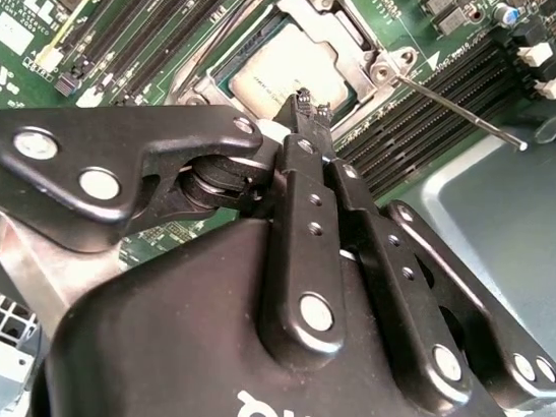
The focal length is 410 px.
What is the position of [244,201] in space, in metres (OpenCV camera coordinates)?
(-0.011, -0.002, 0.128)

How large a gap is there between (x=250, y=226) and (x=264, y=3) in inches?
4.27

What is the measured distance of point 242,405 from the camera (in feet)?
0.198

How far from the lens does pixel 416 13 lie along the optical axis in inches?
6.60

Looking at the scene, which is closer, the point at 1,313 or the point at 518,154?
the point at 518,154

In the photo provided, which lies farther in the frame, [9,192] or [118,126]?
[118,126]

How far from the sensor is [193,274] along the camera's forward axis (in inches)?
2.93

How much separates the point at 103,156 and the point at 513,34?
0.166 m

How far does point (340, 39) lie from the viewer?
0.542ft

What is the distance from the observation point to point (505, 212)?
0.181 metres

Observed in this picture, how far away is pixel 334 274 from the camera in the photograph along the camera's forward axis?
8.2cm

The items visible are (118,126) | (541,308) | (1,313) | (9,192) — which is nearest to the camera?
(9,192)

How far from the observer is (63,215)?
71mm

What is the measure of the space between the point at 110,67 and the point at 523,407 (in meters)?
0.180

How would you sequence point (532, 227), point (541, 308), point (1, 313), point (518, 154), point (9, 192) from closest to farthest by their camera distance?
point (9, 192), point (541, 308), point (532, 227), point (518, 154), point (1, 313)

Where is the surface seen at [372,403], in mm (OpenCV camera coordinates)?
(17, 34, 71)

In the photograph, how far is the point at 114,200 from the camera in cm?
7.4

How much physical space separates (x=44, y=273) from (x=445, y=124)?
0.186 metres

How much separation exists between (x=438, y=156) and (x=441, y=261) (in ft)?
0.366

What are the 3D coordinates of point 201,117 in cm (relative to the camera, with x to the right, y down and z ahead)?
(-2.1, -2.5, 11.3)

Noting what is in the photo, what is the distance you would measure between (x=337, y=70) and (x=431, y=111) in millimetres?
53

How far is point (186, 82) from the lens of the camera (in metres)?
0.171

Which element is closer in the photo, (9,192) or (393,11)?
(9,192)
